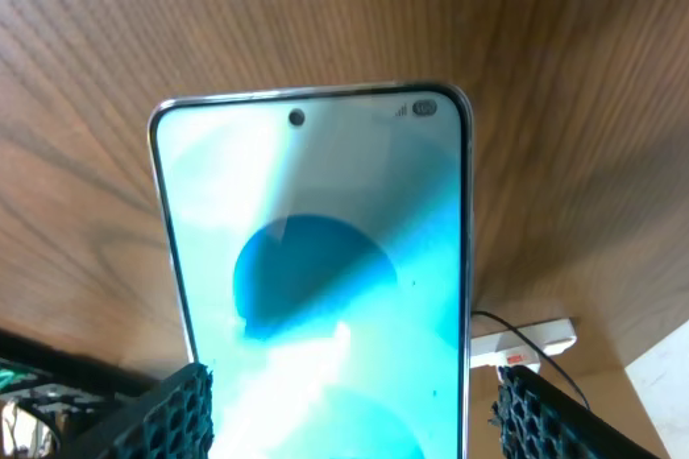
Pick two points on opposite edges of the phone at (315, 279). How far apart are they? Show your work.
Physical span ≈ 6.8 cm
Opposite edges: (175, 279), (469, 279)
Apparent span = 469 - 175 = 294 px
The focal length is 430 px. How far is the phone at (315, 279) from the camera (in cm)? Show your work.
Depth = focal length × physical span / apparent span = 430 × 6.8 / 294 = 9.9 cm
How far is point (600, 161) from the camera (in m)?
0.27
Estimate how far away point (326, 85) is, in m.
0.20
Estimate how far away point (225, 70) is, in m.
0.18
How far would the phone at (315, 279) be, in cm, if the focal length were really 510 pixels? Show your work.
Depth = focal length × physical span / apparent span = 510 × 6.8 / 294 = 11.8 cm
